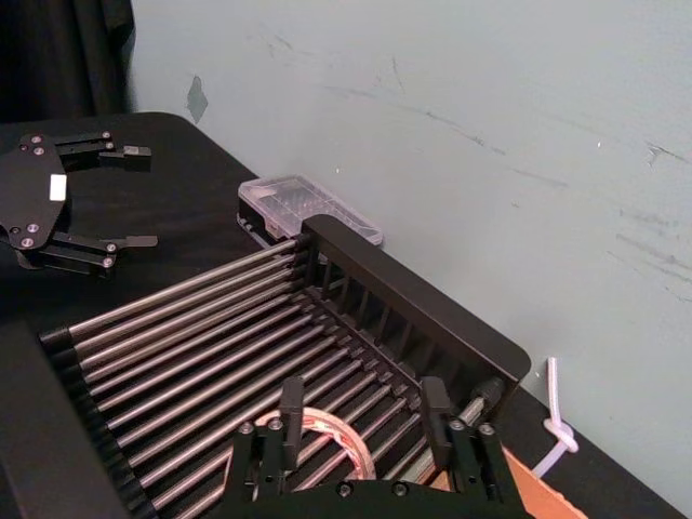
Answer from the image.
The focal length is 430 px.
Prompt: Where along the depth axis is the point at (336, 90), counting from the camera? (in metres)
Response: It's 0.462 metres away.

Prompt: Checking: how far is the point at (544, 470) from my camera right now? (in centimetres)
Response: The camera is 30.9 centimetres from the point at (544, 470).

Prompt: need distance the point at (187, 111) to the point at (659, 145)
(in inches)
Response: roughly 28.2 inches

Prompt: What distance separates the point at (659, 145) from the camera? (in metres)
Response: Somewhere near 0.262 metres.

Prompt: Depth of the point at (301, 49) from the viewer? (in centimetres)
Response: The depth is 48.7 centimetres.

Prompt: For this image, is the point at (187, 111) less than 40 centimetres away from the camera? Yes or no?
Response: No.

